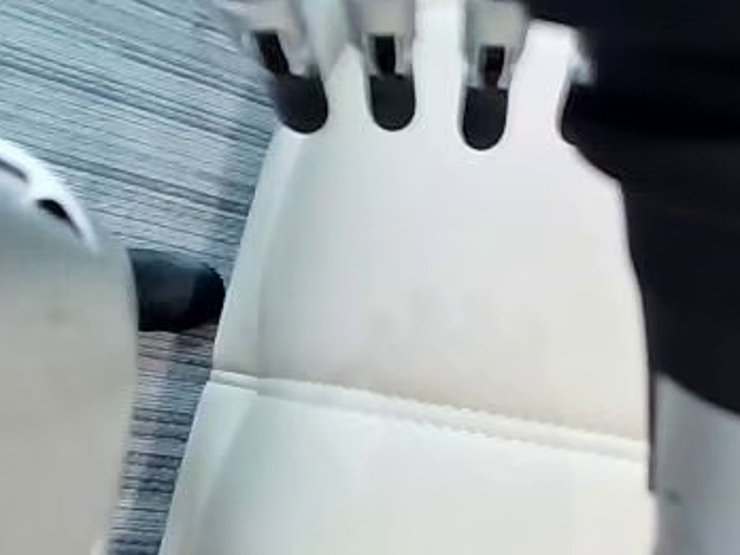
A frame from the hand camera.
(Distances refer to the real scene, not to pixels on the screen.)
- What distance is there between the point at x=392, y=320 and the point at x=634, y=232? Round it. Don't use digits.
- Twenty-six centimetres.
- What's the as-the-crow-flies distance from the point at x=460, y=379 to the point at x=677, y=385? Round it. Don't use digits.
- Twenty-four centimetres.
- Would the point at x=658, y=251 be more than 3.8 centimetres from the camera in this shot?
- Yes.
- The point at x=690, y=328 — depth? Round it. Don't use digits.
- Six centimetres.
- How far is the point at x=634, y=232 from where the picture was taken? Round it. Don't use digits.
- Six centimetres.
